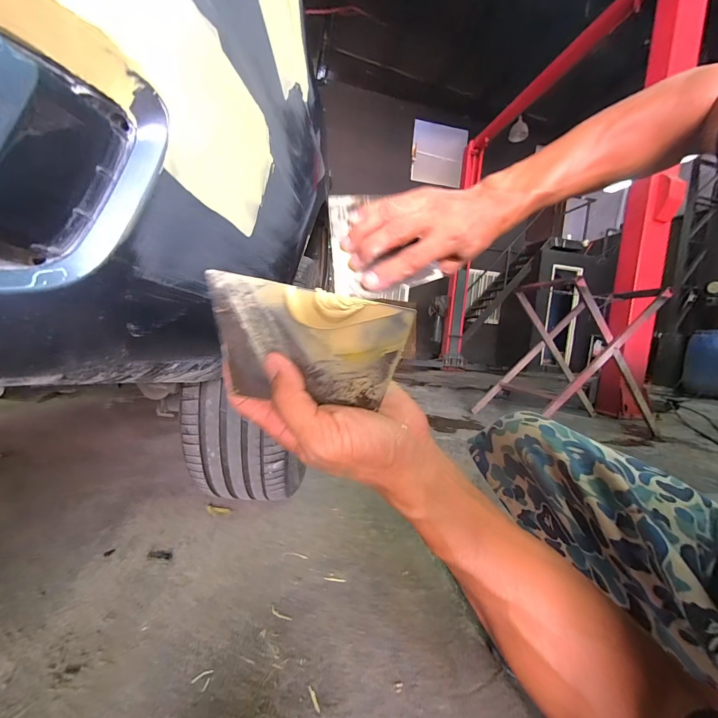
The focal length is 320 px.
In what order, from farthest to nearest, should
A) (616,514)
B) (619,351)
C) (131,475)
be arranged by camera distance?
(619,351)
(131,475)
(616,514)

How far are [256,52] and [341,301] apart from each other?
1.329ft

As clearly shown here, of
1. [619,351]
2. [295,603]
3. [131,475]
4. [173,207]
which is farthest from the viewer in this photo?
[619,351]

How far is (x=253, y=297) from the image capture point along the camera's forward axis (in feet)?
0.629

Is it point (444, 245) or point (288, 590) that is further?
point (288, 590)

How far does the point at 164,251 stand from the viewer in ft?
0.974

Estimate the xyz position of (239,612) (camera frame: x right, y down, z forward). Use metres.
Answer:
(-0.218, 0.460, 0.579)

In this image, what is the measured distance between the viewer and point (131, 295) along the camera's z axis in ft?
0.933

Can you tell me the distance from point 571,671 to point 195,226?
0.455m

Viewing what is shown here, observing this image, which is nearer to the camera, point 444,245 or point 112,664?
point 444,245

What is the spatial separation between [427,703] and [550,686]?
40.1cm

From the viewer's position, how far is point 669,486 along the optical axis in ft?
1.417

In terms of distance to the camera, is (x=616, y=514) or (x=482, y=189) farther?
(x=616, y=514)

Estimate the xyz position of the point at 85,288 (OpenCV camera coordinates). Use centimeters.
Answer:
(-21.6, -5.6, 25.1)

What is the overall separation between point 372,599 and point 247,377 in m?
0.620

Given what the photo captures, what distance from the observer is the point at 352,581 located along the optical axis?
66.4cm

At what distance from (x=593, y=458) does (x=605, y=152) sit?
375 millimetres

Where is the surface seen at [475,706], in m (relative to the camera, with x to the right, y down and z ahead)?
(0.173, 0.517, 0.473)

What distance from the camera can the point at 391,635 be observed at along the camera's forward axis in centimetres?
55.7

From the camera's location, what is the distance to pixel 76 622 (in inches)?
21.00

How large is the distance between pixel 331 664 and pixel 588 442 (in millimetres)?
523

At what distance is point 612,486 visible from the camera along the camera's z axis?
1.338 feet

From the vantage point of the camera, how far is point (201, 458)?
0.709m
